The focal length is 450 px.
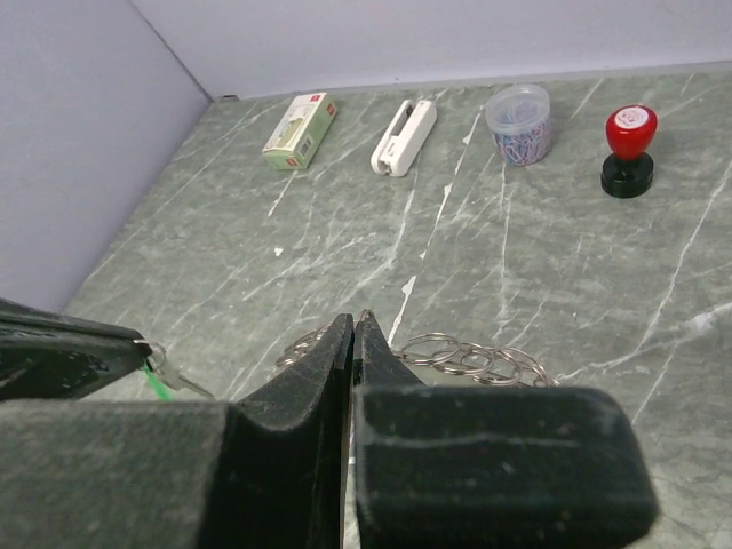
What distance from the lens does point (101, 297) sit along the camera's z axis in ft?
2.027

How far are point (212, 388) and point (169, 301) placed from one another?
0.509 feet

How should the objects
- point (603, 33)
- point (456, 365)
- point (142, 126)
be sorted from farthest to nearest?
point (142, 126), point (603, 33), point (456, 365)

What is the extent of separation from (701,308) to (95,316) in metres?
0.676

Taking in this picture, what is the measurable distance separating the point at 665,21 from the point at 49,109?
2.469 ft

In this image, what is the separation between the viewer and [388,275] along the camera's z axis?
0.451 m

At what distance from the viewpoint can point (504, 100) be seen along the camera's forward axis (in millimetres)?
441

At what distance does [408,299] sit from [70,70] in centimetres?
58.8

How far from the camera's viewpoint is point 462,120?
20.75 inches

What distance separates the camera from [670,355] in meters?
0.319

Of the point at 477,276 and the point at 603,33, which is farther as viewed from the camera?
the point at 603,33

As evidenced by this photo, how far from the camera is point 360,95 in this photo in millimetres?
633

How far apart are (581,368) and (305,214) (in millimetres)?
347

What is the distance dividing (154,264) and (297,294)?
253 mm

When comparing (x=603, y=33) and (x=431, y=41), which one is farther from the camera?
(x=431, y=41)

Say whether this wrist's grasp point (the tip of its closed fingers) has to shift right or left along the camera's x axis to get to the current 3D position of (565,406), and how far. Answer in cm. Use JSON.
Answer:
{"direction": "right", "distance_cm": 1.7}

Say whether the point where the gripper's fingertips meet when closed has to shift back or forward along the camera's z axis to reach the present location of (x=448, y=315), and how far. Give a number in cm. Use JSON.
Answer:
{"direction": "forward", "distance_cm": 25.3}

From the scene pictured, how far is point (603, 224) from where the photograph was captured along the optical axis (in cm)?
39.1

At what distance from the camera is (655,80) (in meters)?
0.451

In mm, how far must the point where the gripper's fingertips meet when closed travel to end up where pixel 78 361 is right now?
123

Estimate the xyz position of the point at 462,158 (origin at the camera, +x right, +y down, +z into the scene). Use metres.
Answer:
(0.097, -0.124, 0.496)

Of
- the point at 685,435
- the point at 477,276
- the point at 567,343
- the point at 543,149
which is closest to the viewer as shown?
the point at 685,435

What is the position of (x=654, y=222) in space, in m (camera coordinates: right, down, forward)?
(0.236, -0.041, 0.375)

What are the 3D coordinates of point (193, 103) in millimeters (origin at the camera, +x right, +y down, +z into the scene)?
(-324, -300, 800)

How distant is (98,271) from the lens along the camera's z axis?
654 millimetres

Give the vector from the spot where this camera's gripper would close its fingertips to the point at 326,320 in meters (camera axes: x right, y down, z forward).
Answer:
(-0.045, 0.033, 0.301)

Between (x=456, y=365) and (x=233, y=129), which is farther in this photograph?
(x=233, y=129)
